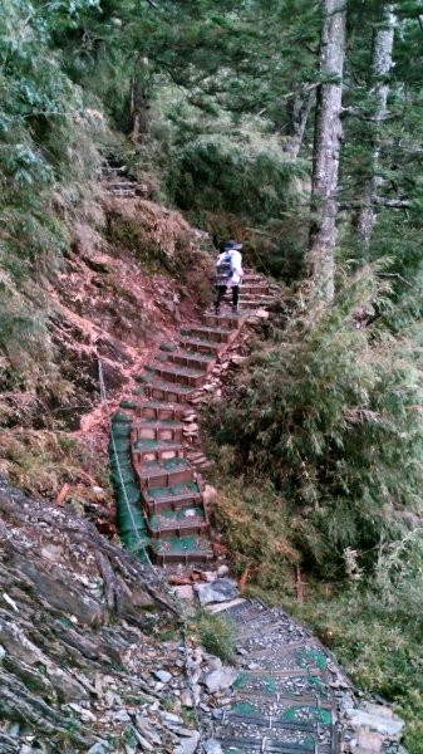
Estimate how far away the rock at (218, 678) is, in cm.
434.4
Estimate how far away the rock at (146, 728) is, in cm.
336.9
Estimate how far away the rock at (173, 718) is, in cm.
363.1
